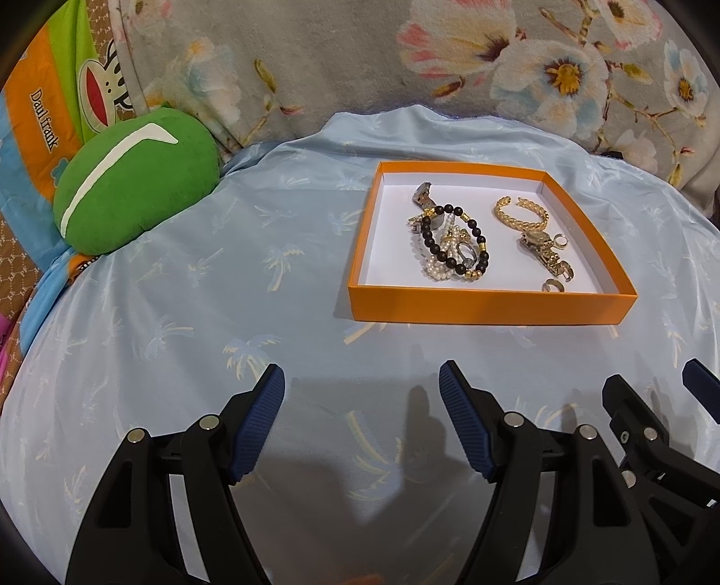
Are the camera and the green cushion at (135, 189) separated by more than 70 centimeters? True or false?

false

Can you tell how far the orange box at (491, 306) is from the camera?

~14.9 centimeters

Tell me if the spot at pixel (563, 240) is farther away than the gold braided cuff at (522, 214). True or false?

false

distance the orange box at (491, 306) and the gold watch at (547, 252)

~9.8 centimeters

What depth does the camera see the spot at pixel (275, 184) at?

~34.4 centimeters

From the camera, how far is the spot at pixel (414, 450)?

~11.4 centimeters

